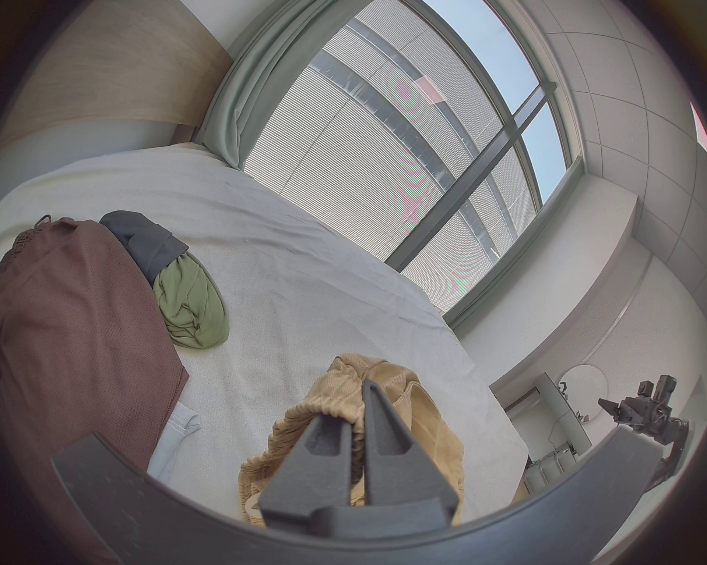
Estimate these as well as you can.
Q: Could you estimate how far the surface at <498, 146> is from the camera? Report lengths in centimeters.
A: 107.8 centimeters
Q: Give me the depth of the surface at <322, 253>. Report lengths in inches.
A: 28.1 inches
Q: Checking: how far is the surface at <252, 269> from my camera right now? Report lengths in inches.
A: 14.9 inches
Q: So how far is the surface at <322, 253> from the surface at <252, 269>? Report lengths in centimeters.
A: 36.0 centimeters
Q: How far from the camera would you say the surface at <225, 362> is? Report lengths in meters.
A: 0.210 meters
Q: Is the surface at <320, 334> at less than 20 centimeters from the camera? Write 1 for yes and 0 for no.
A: 0
